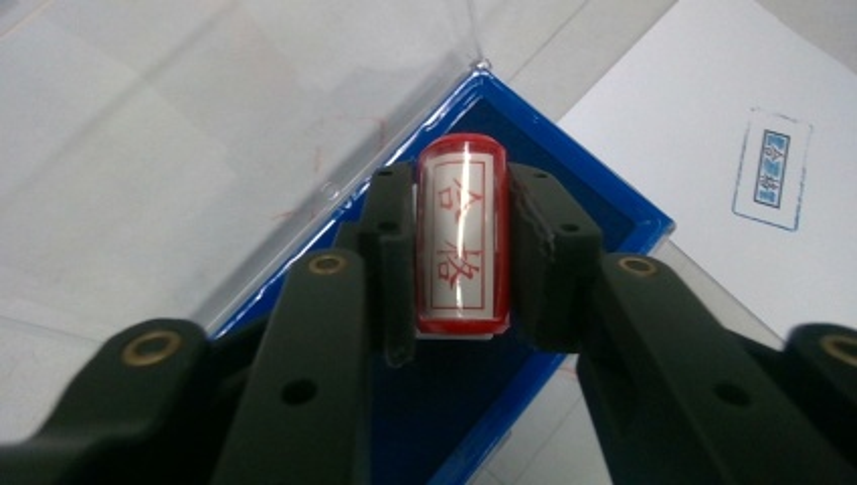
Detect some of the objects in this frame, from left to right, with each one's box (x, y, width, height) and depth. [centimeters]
white paper: [422, 154, 73, 165]; 10.8 cm
white paper: [560, 0, 297, 337]; 16.5 cm

